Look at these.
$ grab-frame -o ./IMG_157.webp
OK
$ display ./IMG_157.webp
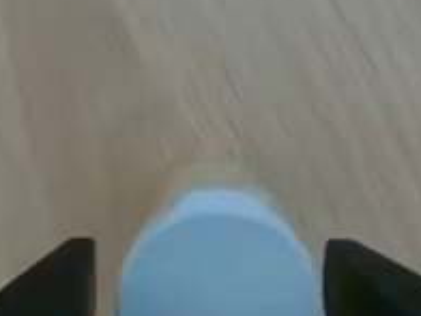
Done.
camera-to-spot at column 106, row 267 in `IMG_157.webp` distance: 6 in
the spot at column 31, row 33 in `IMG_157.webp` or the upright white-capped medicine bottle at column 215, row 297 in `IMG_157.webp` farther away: the spot at column 31, row 33 in `IMG_157.webp`
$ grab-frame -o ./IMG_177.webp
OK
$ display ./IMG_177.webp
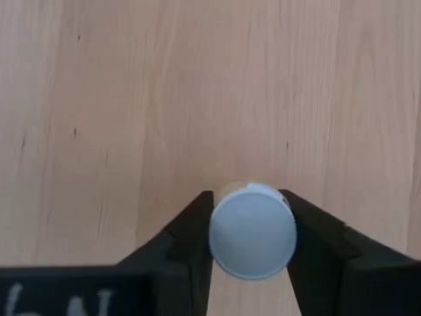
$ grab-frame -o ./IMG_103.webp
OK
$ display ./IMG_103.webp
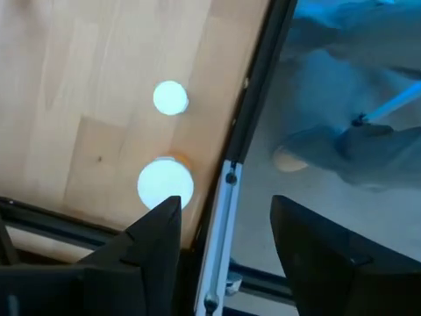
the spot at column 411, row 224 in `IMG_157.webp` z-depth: 6 in
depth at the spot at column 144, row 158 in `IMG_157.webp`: 6 in
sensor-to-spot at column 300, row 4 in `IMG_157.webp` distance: 6 in
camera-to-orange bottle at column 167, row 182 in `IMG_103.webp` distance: 9 in
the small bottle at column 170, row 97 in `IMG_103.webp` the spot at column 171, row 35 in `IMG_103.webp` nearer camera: the small bottle at column 170, row 97 in `IMG_103.webp`
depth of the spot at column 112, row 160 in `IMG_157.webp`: 6 in
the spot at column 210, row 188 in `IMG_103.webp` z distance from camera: 12 in
